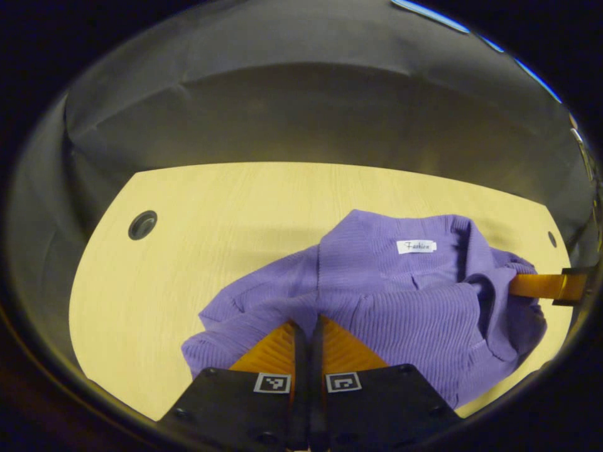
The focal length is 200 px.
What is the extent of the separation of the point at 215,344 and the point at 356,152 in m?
0.31

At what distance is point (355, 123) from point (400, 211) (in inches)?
5.70

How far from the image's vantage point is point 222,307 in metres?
0.15

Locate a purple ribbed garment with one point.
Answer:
(382, 295)

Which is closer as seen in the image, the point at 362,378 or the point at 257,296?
the point at 362,378

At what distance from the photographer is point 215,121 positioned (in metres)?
0.24

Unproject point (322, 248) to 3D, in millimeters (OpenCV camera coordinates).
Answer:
(18, 22, 174)

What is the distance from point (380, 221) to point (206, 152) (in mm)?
309

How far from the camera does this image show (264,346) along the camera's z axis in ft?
0.30

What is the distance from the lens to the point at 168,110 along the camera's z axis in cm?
21.7

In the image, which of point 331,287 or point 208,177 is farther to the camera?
point 208,177

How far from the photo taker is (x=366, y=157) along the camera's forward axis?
27.8 centimetres

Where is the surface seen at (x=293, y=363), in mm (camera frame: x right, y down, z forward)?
(-5, 76, 76)

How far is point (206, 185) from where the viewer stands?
0.968 ft

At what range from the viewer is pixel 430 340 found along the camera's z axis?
9.9cm

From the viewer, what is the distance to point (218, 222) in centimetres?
24.2

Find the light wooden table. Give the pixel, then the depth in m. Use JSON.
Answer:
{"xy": [206, 213], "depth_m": 0.254}

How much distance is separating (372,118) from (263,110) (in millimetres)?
142

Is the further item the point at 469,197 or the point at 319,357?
the point at 469,197
